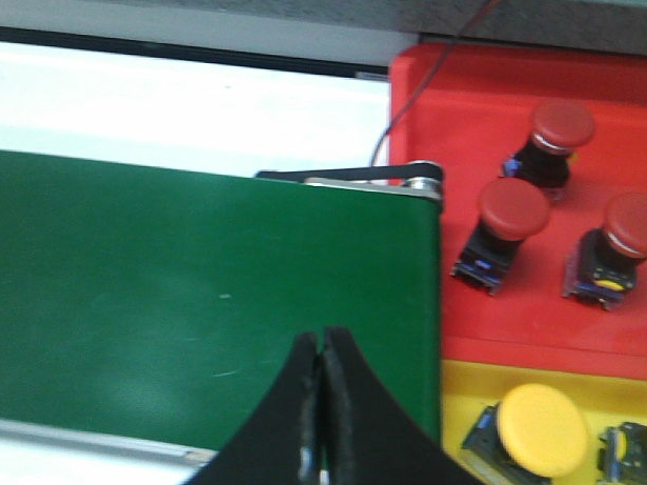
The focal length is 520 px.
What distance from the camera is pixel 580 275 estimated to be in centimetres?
31.1

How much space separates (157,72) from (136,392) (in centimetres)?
29.9

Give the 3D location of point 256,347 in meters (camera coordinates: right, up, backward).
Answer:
(-0.032, -0.050, -0.249)

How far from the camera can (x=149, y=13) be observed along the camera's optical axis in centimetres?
41.4

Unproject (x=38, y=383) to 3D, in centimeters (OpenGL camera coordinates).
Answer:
(-13.0, -6.4, -23.8)

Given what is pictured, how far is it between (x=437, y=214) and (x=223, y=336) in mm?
133

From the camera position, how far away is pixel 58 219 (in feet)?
0.92

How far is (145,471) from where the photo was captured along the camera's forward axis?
28.5 cm

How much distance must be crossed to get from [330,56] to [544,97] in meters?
0.18

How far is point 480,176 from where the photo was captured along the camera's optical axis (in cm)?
38.3

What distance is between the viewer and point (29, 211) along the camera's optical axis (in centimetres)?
28.2

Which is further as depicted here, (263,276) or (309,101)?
(309,101)

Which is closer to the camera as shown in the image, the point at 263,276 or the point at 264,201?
the point at 263,276

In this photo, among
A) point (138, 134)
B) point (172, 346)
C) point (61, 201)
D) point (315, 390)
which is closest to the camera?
point (315, 390)

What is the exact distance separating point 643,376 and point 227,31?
0.38 m

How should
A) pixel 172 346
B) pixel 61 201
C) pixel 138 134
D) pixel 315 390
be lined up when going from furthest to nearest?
pixel 138 134 → pixel 61 201 → pixel 172 346 → pixel 315 390

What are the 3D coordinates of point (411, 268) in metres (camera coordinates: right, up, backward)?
(0.046, -0.014, -0.270)

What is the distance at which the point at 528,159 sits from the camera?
33.2 cm

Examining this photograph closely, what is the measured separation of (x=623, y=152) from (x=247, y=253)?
0.995 feet

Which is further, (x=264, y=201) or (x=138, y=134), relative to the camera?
(x=138, y=134)

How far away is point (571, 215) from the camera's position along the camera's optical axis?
366mm

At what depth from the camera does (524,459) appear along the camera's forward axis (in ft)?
0.72
